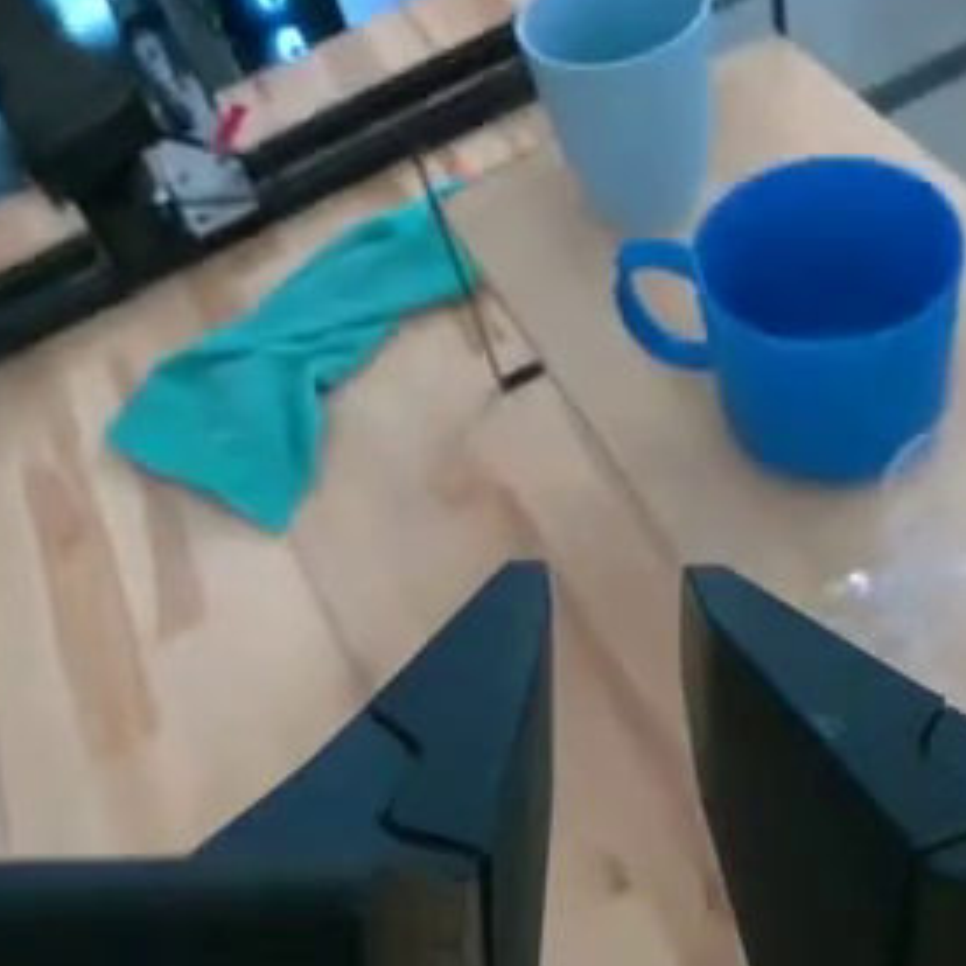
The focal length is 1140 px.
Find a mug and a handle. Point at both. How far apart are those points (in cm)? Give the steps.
Mug: pixel (824, 264), depth: about 41.0 cm
Handle: pixel (645, 257), depth: about 40.5 cm
Offset in the image plane: about 6.5 cm
Depth offset = 41.0 - 40.5 = 0.5 cm
Distance = sqrt(offset in the image plane^2 + depth offset^2) = sqrt(6.5^2 + 0.5^2) = 6.5 cm
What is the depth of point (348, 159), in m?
0.823
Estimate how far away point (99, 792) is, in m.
0.575
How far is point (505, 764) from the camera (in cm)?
6.8
